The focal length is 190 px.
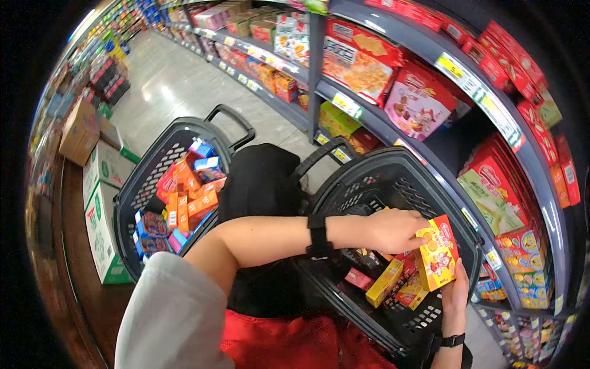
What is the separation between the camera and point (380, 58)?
0.314 meters

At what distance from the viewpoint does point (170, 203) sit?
17.52 inches

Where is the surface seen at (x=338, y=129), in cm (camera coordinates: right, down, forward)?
(9.3, -24.9, 65.8)

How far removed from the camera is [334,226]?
23.7 cm

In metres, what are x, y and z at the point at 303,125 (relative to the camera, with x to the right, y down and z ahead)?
(-0.039, -0.312, 0.776)

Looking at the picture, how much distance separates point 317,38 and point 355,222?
0.428m

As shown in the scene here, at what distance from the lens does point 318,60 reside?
1.315ft

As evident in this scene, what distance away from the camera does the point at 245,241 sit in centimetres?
22.6

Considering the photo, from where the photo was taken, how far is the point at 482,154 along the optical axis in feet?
1.135

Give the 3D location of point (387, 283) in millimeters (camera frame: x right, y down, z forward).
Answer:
(212, 241, 469)

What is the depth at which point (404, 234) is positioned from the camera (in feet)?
0.800

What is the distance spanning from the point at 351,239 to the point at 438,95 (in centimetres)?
36.3

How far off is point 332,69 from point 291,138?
454 mm

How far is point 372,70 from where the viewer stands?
0.361 meters

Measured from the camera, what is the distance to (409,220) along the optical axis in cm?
24.9

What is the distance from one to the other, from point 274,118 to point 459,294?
100.2cm

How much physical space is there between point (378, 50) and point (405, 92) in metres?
0.117

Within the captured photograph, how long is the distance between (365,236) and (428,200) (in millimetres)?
314
